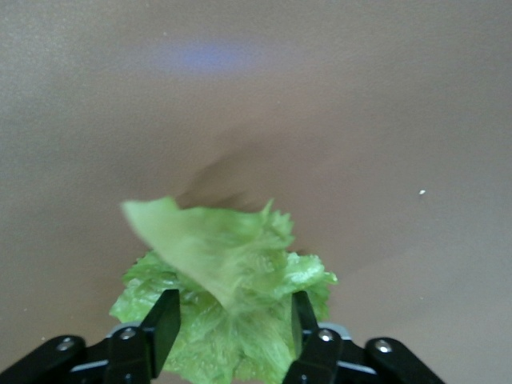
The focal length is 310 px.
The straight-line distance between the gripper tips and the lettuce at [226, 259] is 0.05 m.
